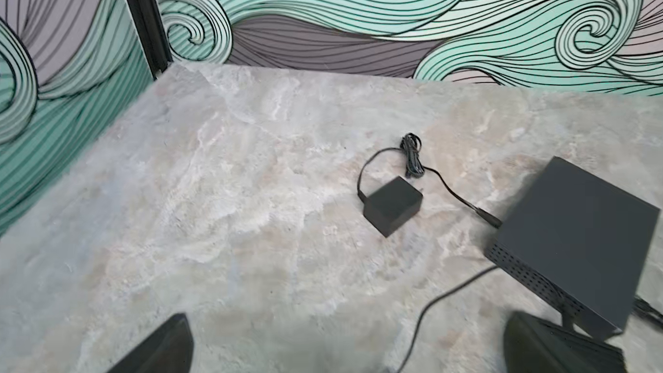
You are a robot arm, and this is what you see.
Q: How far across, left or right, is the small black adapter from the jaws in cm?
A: right by 4.9 cm
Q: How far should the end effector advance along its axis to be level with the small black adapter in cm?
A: 19.3 cm
